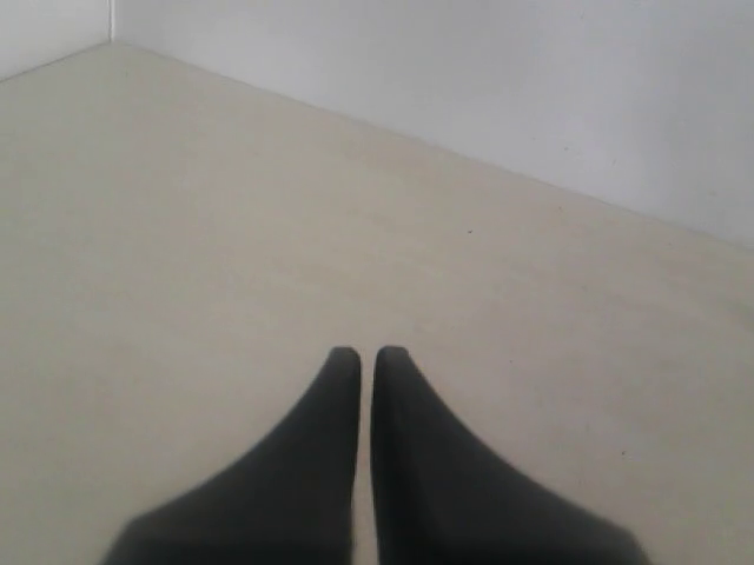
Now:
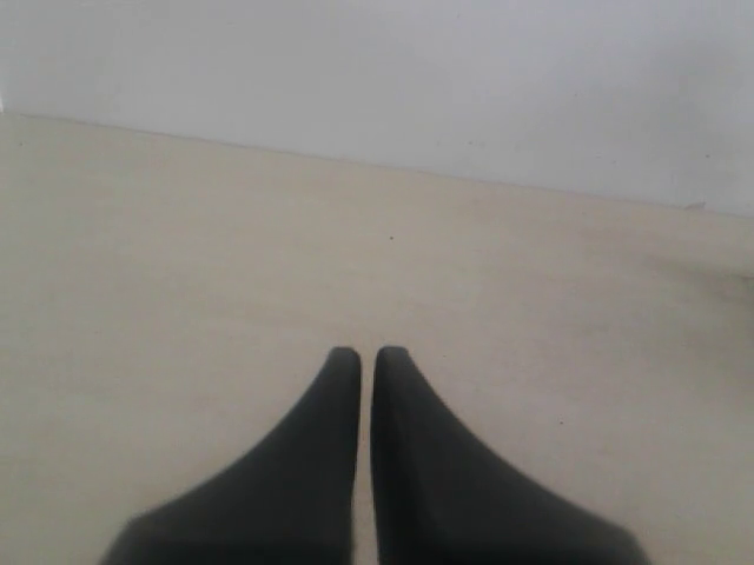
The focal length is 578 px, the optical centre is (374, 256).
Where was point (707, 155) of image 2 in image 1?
out of view
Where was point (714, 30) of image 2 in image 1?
out of view
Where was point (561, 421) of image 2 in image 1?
[626, 449]
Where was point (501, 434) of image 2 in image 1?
[562, 449]
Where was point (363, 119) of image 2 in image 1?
[461, 105]
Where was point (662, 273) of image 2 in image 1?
[749, 318]
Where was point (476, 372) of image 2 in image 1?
[544, 381]
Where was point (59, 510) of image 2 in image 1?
[131, 430]
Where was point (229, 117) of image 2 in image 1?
[328, 81]
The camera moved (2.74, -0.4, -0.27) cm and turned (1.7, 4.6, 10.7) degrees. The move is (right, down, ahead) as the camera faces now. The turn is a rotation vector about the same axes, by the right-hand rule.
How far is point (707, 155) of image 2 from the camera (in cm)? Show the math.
Match in image 1: out of view, so can't triangulate
Estimated depth ≈ 65.8 cm
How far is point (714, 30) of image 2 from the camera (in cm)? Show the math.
Match in image 1: out of view, so can't triangulate
Estimated depth ≈ 58.6 cm
